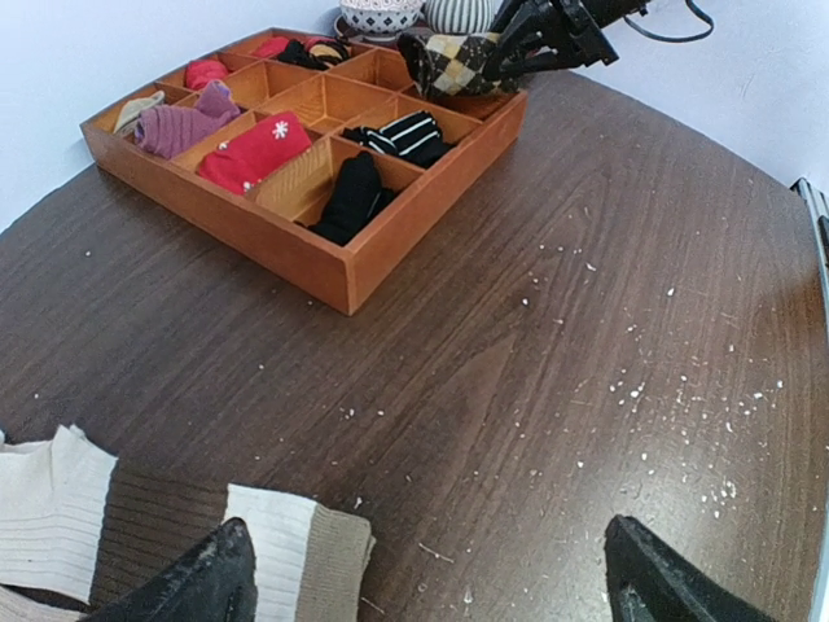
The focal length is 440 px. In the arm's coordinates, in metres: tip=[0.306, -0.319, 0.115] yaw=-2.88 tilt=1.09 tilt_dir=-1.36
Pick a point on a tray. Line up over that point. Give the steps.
Tray: pixel (369, 90)
Going straight down, the gripper lands at: (413, 576)
Gap right in the image ≈ -0.049 m
Gap up in the image ≈ 0.353 m
Image right, in the arm's axes = (cos(yaw), sin(yaw)) = (cos(-2.88), sin(-2.88)) = (-0.966, -0.259)
Image up, in the arm's axes = (-sin(yaw), cos(yaw)) = (0.259, -0.966)
Move = gap right * image right + gap up * image up = -0.049 * (-0.966, -0.259) + 0.353 * (0.259, -0.966) = (0.139, -0.328) m
New position = tip + move = (0.306, -0.319) + (0.139, -0.328) = (0.445, -0.647) m
Length of the move = sqrt(0.139^2 + (-0.328)^2) = 0.356 m
Lined up before the move (within 0.02 m)? 0.356 >= 0.02, so no
